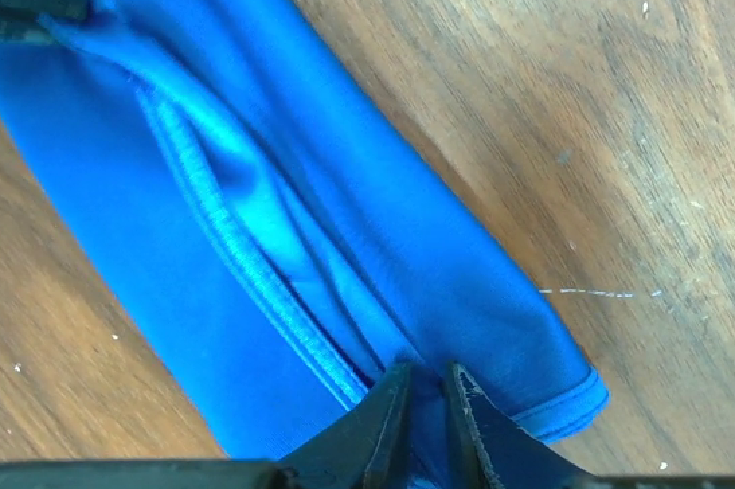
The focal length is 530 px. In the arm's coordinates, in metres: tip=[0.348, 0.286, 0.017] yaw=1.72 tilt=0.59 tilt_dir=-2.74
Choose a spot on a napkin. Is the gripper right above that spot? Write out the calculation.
Napkin: at (433, 250)
Spot straight below the gripper: (426, 374)
Error right in the picture ≈ 0.002 m
Error up in the picture ≈ 0.035 m
Picture right, in the arm's axes = (cos(yaw), sin(yaw)) = (cos(1.72), sin(1.72)) = (-0.149, 0.989)
Picture up, in the arm's axes = (-sin(yaw), cos(yaw)) = (-0.989, -0.149)
Move = error right · picture right + error up · picture up = 0.002 · (-0.149, 0.989) + 0.035 · (-0.989, -0.149) = (-0.035, -0.003) m
New position = tip + move = (0.348, 0.286) + (-0.035, -0.003) = (0.313, 0.283) m
Length of the move = √((-0.035)² + (-0.003)²) = 0.035 m
Lined up (within 0.02 m)? 0.035 ≥ 0.02, so no
